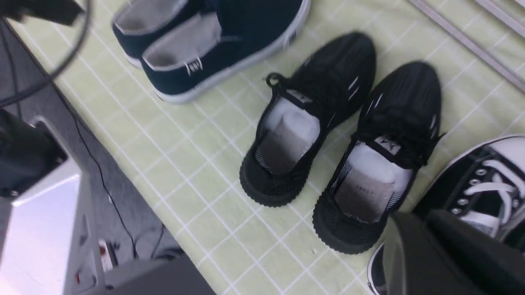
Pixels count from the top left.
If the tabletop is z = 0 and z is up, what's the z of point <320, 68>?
Its height is 0.075 m.
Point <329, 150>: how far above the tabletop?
It's 0.000 m up.
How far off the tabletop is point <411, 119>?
Its height is 0.080 m.
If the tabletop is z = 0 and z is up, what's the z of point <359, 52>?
It's 0.057 m up.
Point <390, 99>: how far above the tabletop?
It's 0.067 m up.
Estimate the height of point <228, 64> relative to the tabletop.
It's 0.037 m up.
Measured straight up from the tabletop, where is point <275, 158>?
It's 0.056 m up.
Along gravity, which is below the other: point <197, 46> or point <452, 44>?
Point <452, 44> is lower.
